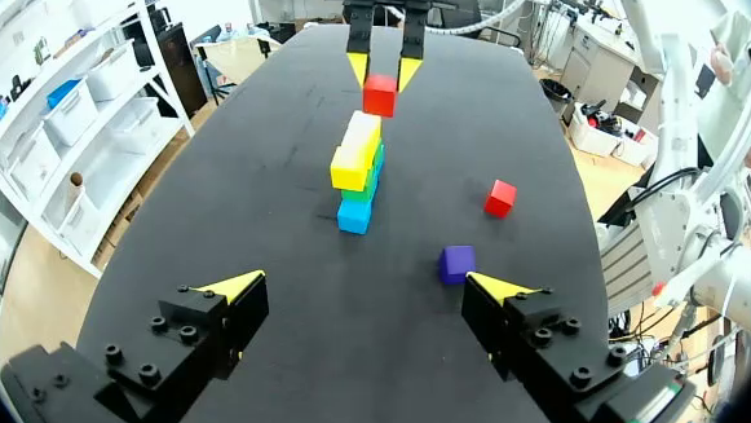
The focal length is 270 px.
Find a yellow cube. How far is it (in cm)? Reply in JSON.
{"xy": [347, 167], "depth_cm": 24.9}
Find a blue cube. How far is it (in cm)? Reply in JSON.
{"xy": [356, 212], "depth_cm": 28.6}
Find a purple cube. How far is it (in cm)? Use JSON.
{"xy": [456, 261], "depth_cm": 24.7}
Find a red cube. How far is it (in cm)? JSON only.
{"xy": [381, 87], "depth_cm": 24.6}
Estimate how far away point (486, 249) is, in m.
0.285
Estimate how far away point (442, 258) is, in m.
0.262
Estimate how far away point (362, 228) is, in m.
0.293
